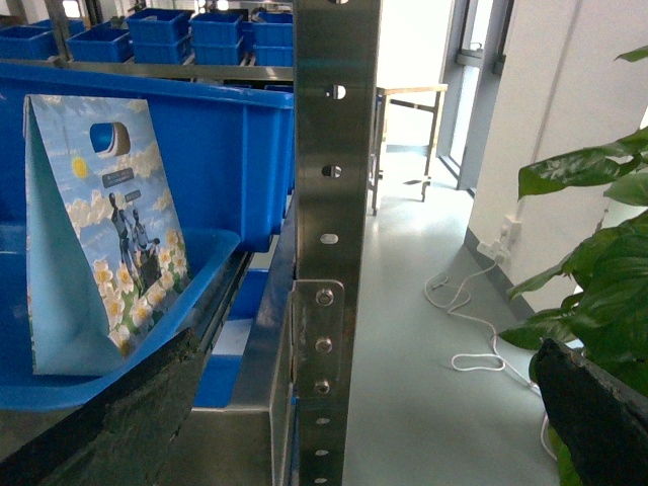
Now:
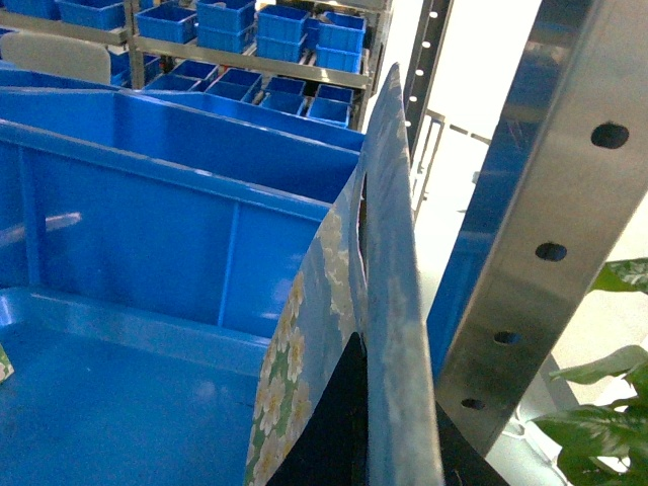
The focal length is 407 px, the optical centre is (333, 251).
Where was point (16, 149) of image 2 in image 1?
out of view
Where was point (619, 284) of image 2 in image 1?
[545, 184]
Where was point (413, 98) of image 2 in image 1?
hidden
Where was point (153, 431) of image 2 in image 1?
hidden
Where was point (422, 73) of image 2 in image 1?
hidden
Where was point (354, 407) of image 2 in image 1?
on the gripper
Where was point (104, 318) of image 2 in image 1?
hidden
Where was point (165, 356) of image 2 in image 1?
hidden
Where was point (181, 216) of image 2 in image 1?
hidden
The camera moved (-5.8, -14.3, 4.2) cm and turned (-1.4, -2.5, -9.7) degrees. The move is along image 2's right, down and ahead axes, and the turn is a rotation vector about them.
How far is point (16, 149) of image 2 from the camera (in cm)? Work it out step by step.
In image 1: out of view, so can't triangulate
Depth by eye: about 33.3 cm
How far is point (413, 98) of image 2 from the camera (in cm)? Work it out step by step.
In image 1: hidden, so can't triangulate
Depth by eye: about 77.4 cm
